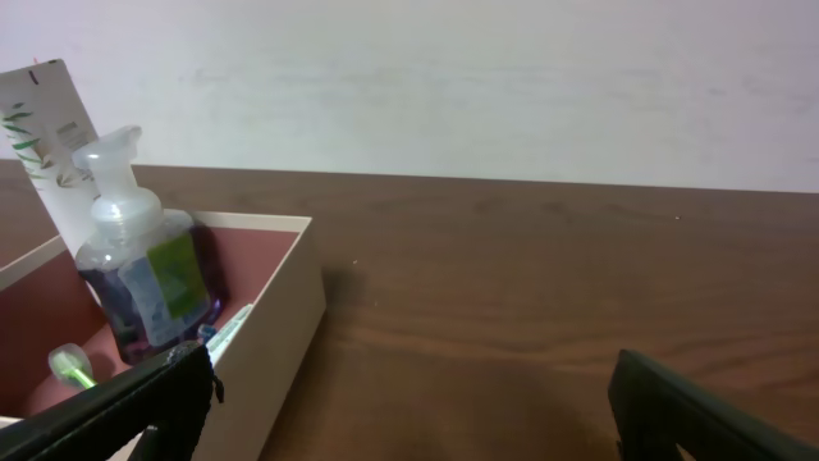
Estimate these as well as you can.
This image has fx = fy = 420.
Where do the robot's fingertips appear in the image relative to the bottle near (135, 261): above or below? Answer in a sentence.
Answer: In the image, the robot's fingertips are below the bottle near (135, 261).
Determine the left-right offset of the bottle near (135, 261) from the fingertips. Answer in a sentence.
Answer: Lining my fingers up with the bottle near (135, 261) takes a sideways move of 18.2 cm left.
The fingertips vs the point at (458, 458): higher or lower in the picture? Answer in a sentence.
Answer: The fingertips are higher in the picture.
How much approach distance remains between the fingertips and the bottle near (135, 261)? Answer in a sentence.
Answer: The along-axis distance from the fingertips to the bottle near (135, 261) works out to 16.8 cm.
